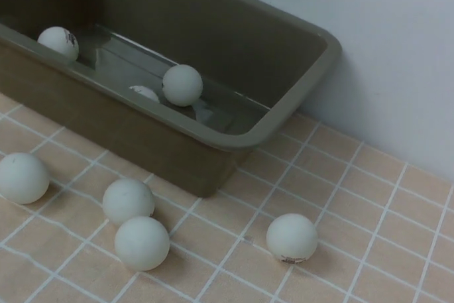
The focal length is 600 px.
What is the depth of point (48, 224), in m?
0.46
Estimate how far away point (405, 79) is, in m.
0.57
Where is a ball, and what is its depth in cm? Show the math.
Location: (22, 176)
Endpoints: (22, 153), (22, 203)
Apparent size = 203 − 153 = 50 px
Real size ≈ 3.8 cm
Depth = focal length × real size / apparent size = 600 × 3.8 / 50 = 45.6 cm
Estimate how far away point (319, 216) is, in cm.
52.5
